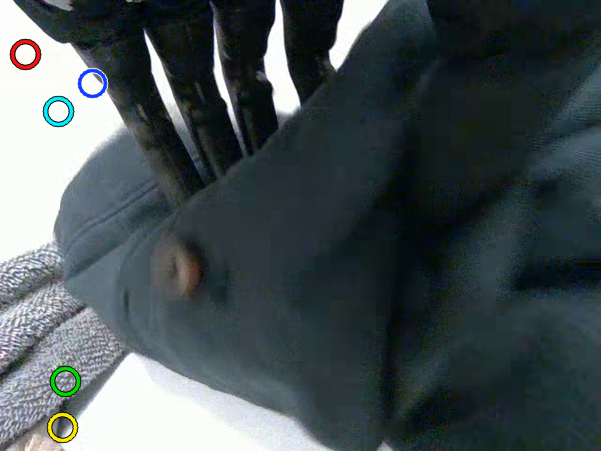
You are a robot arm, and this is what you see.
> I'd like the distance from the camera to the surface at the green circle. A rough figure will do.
I'd estimate 18 cm.
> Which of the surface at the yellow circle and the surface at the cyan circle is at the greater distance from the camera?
The surface at the cyan circle, I'd say.
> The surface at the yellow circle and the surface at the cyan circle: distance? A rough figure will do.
My estimate is 40 cm.
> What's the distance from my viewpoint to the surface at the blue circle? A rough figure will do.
Depth: 46 cm.
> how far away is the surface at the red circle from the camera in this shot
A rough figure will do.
I'd estimate 42 cm.
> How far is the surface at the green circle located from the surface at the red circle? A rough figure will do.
That's roughly 42 cm.
